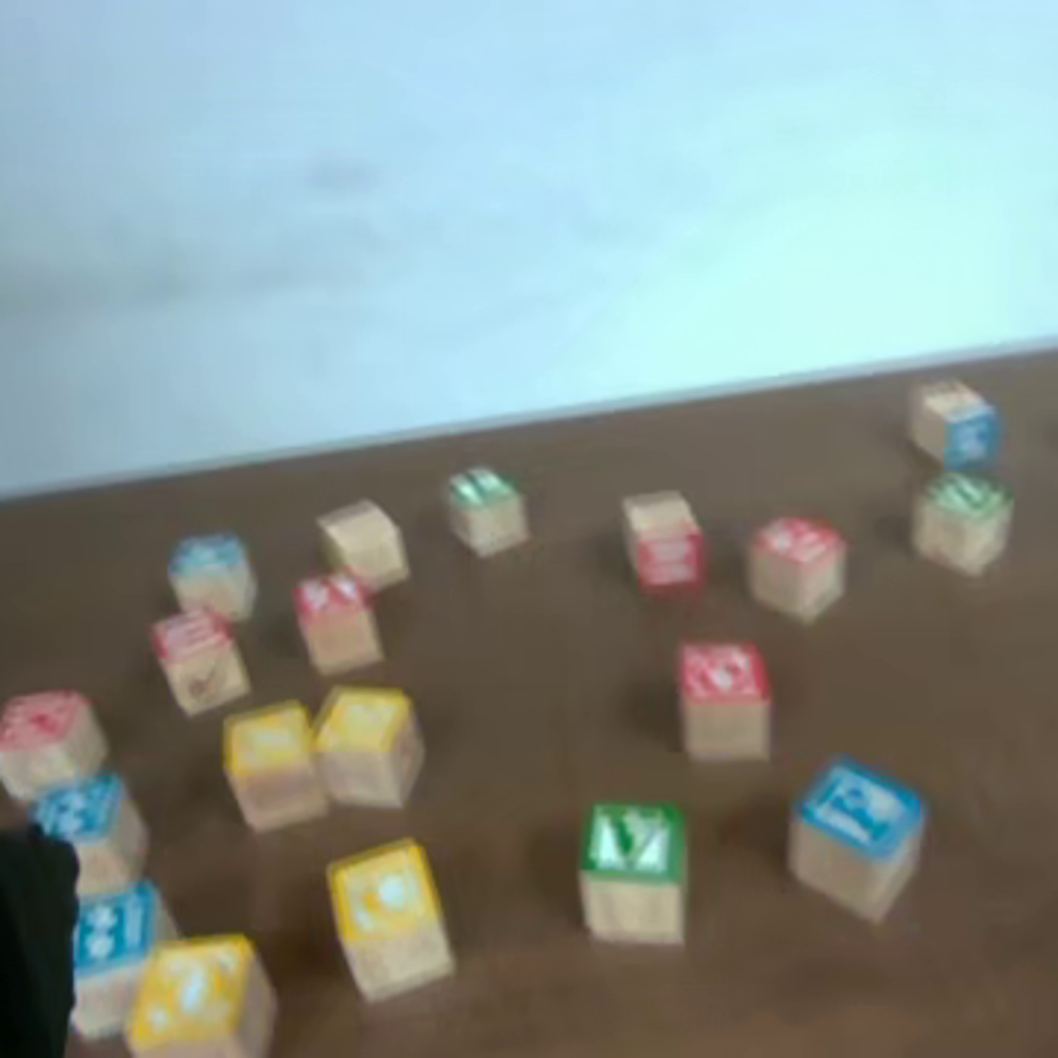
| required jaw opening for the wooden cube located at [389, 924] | 31 millimeters. |
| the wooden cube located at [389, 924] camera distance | 293 millimeters. |
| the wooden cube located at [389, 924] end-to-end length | 44 millimeters. |
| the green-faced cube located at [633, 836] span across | 32 millimeters. |
